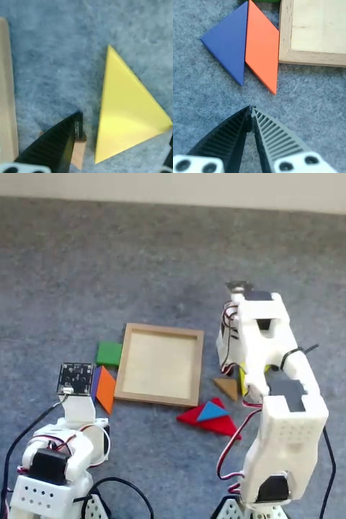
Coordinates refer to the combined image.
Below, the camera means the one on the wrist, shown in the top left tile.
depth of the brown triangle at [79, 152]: 12.4 cm
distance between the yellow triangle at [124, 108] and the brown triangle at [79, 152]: 5.3 cm
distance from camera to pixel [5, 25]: 8.1 cm
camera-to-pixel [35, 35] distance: 8.6 cm
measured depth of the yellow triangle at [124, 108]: 9.9 cm
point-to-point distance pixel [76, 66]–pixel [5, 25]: 4.1 cm
